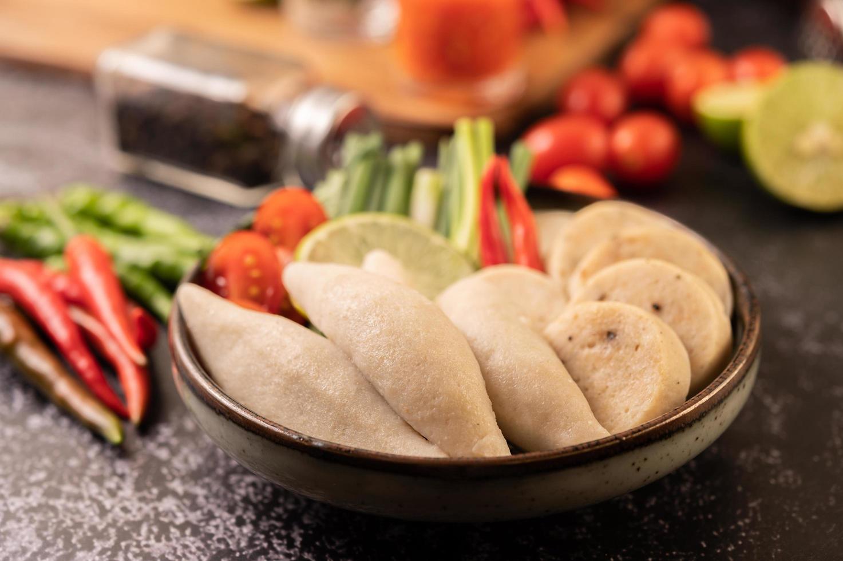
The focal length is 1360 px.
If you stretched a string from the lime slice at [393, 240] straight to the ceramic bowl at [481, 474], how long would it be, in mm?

About 124 millimetres

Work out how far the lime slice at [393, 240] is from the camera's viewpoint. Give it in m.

About 0.438 metres

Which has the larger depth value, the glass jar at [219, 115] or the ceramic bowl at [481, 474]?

The glass jar

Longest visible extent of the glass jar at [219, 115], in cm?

About 11.7 centimetres

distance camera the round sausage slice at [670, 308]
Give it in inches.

About 15.0 inches

